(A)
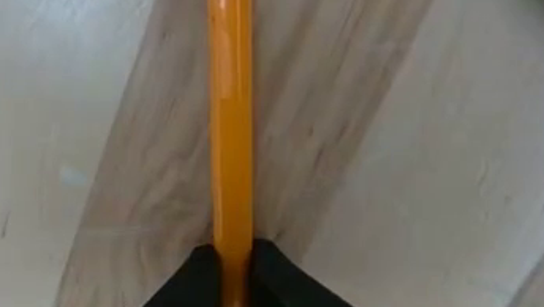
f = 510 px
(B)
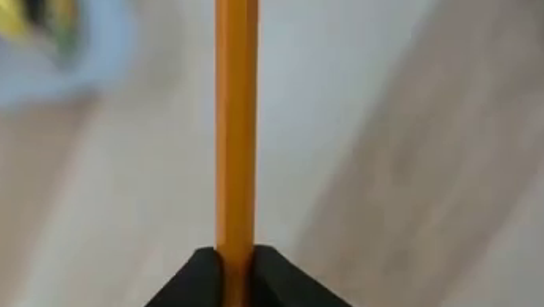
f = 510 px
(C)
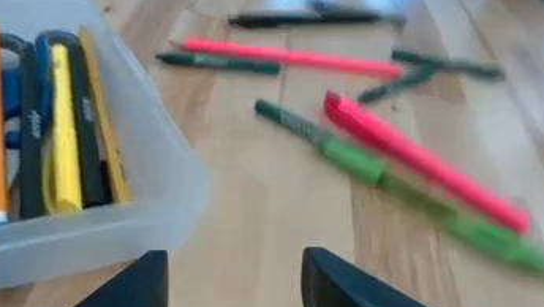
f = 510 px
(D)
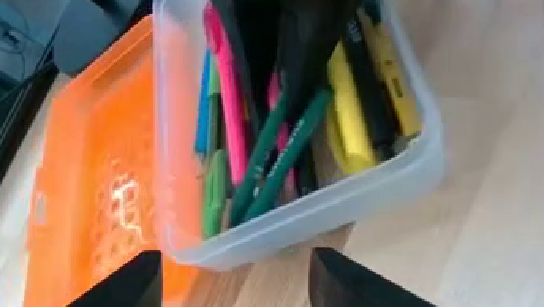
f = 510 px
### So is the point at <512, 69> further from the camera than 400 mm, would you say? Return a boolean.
False

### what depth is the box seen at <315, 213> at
It's roughly 210 mm from the lens.

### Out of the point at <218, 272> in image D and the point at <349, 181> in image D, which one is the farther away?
The point at <218, 272> in image D is further.

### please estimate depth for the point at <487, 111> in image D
224 mm from the camera.

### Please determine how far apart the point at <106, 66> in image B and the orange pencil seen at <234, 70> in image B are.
Around 100 mm.

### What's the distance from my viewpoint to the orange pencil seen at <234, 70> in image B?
The depth is 92 mm.

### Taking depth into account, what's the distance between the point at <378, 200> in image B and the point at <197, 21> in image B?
I get 81 mm.

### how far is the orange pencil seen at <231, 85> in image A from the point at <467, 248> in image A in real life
I get 48 mm.

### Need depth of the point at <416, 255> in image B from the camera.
I'd say 157 mm.

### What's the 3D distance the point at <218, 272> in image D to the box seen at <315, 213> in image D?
Roughly 84 mm in a straight line.

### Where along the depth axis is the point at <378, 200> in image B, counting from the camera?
159 mm or so.

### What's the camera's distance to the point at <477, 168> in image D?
216 mm from the camera.

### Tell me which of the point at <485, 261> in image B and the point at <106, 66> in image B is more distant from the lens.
The point at <106, 66> in image B is further away.

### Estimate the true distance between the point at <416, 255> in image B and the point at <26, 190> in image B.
Straight line: 144 mm.

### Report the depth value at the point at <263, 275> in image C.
Approximately 220 mm.

